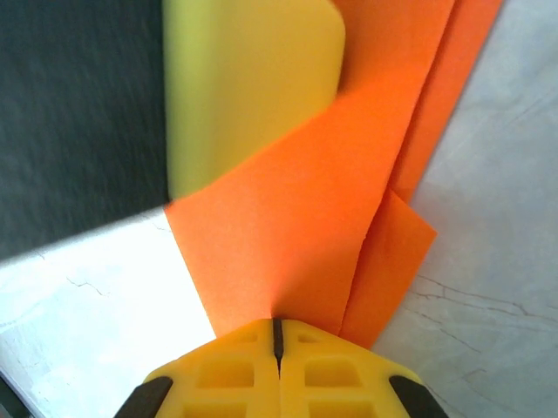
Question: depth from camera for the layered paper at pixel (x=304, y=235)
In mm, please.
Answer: ~79 millimeters

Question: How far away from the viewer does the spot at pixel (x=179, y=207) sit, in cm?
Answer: ~10.0 centimeters

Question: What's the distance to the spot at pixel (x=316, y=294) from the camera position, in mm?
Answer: ~82 millimeters

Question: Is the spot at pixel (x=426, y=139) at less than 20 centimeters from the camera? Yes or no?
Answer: Yes

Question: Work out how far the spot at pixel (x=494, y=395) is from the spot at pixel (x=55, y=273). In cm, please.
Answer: ~18.6 centimeters

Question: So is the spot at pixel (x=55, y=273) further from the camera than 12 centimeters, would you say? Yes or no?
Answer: Yes

